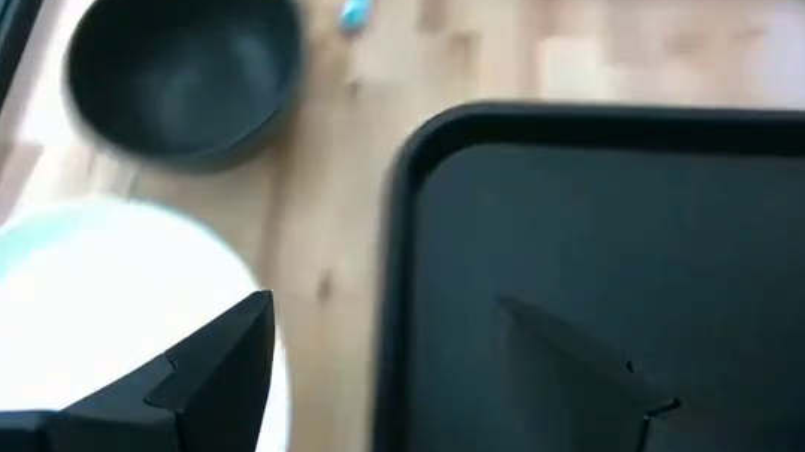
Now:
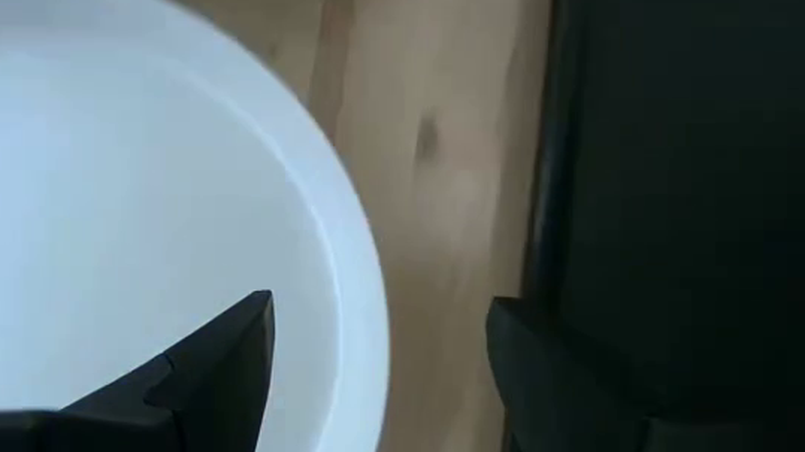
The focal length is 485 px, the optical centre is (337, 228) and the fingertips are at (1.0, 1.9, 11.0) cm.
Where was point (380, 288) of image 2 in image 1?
[286, 384]
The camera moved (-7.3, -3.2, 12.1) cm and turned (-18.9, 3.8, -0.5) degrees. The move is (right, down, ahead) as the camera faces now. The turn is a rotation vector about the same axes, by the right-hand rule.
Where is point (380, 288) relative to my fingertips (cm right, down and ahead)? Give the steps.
Same point in image 1: (286, 384)
Lens distortion: small
With the camera's turn undone = (286, 384) rotated by (18.9, -3.8, 0.5) degrees = (256, 219)
Disparity in x = 256 - 380 = -124 px
Pixels from centre = 256 - 337 = -81 px
Depth = (focal length × move right - pixels from centre × move ahead) / disparity = (485 × (-7.3) - (-81) × 12.1) / (-124) = (-3540.5 - (-980.1)) / (-124) = -2560.4 / (-124) = 20.6 cm
Right of the camera = (x - centre x) × depth / focal length = (380 - 337) × 20.6 / 485 = 1.8 cm
Down from the camera = (y - centre y) × depth / focal length = (288 - 228) × 20.6 / 485 = 2.5 cm
Offset = (right, down, depth) - fingertips = (1.8, 2.5, 20.6) - (1.0, 1.9, 11.0) = (0.8, 0.6, 9.6) cm
Between the fingers? no
